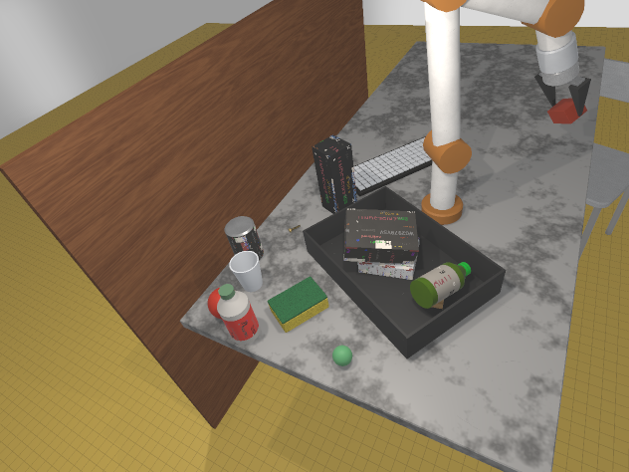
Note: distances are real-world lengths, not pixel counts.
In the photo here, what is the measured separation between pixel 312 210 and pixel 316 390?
3.138ft

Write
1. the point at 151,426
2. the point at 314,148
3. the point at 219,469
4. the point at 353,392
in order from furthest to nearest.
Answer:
the point at 151,426, the point at 219,469, the point at 314,148, the point at 353,392

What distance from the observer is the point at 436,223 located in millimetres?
946

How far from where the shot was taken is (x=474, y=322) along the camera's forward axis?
83.2 centimetres

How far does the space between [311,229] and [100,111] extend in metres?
0.566

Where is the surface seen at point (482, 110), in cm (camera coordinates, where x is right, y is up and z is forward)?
(58.6, 44.0, 141.8)

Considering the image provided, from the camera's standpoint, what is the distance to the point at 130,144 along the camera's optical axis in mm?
1041

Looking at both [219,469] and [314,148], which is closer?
[314,148]

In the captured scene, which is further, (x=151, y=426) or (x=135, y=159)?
(x=151, y=426)

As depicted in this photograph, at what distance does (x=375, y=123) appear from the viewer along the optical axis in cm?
145.8

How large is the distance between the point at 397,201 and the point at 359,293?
31.2 centimetres

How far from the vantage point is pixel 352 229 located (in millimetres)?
893

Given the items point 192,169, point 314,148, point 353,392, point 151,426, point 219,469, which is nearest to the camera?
point 353,392

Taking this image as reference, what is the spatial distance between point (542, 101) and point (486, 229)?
2.280ft

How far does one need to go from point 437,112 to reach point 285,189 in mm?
975

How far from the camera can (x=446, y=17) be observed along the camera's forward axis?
0.716m

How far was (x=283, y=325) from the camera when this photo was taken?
86.1cm

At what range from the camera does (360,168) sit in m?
1.247

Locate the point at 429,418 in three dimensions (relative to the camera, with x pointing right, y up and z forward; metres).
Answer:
(0.201, -0.320, 0.711)

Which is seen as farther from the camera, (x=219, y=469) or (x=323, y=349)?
(x=219, y=469)

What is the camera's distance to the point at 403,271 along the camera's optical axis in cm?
91.7

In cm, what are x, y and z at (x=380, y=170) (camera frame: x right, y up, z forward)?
(20.0, 19.6, 122.4)

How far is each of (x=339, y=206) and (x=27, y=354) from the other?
2.024 m
